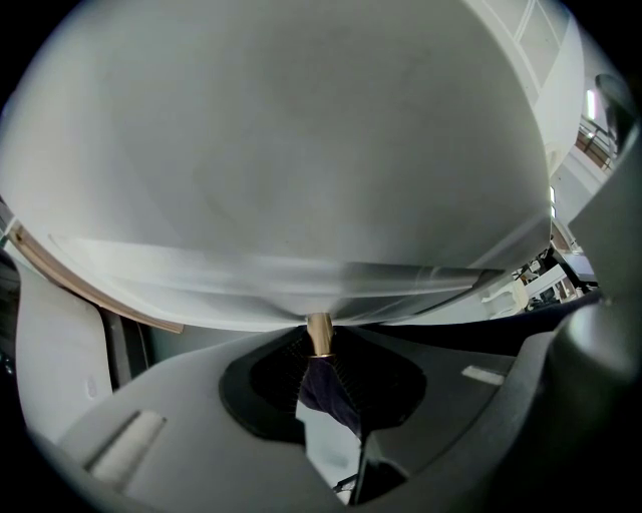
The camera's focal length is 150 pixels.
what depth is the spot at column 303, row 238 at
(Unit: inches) Approximately 2.4 inches.
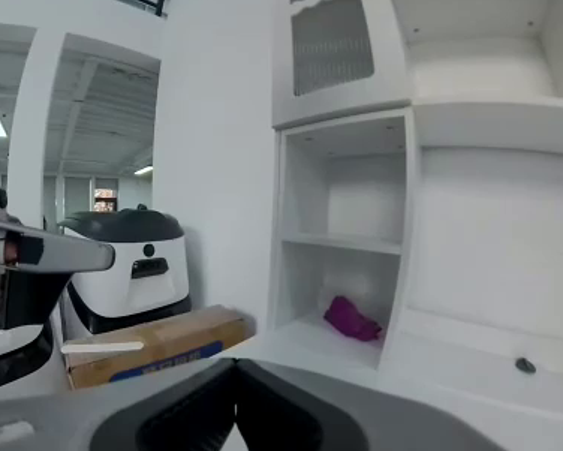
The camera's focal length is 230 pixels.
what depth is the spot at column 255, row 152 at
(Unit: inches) Approximately 34.7 inches.
